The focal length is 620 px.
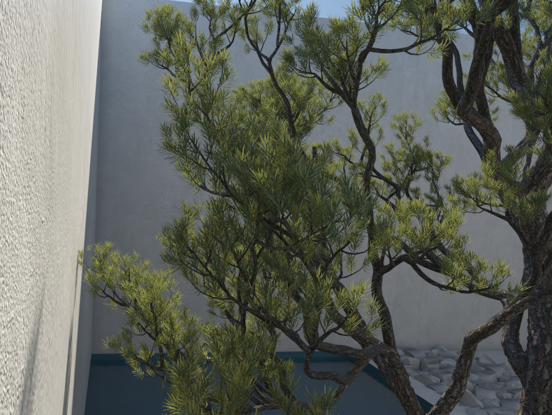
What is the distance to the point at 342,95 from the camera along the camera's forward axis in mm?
1616

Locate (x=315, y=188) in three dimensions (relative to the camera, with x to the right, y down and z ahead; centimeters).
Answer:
(6, -3, 98)

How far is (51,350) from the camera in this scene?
1.20m

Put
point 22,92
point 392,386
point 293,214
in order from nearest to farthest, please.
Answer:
point 22,92 < point 293,214 < point 392,386

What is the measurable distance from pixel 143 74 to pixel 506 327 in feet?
11.1

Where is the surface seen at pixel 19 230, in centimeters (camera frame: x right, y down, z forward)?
(-31, 3, 73)

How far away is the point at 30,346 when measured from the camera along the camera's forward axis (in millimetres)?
862

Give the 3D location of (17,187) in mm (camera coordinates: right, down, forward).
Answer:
(-298, -24, 704)

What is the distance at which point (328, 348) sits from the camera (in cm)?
149

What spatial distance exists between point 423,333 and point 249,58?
2.77m

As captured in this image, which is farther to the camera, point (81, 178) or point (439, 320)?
point (439, 320)

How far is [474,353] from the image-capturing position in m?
2.12

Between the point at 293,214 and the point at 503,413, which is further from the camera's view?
the point at 503,413

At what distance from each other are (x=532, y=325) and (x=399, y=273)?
9.95 ft

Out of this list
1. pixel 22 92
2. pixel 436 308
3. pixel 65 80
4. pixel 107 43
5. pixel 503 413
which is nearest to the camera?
pixel 22 92

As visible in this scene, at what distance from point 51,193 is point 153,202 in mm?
3737

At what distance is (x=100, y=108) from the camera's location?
468cm

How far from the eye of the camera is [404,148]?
117 inches

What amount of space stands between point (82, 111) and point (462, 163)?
13.3 feet

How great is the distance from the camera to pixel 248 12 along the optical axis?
201cm

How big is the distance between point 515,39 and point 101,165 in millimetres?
3298

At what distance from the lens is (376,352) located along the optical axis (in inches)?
67.3

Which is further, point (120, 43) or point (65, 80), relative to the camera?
point (120, 43)
